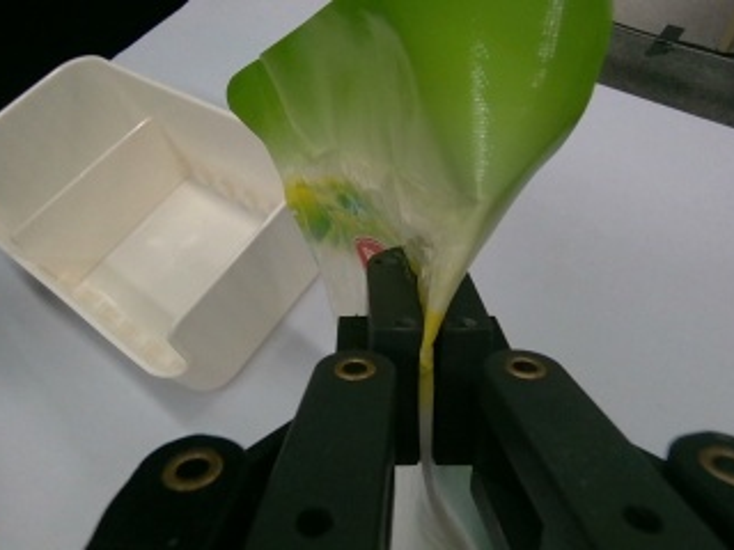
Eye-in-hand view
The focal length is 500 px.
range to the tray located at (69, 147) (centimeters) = 38.2
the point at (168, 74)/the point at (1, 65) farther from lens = point at (1, 65)
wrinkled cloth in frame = no
